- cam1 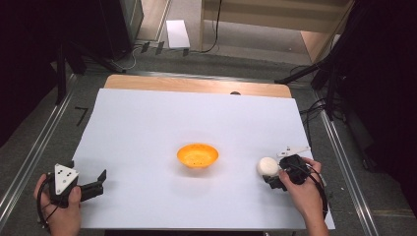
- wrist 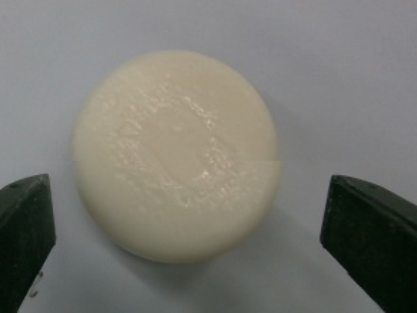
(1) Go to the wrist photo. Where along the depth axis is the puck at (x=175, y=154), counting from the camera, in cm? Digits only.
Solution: 9.0
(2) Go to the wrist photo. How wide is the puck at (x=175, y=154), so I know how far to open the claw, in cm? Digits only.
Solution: 6.1
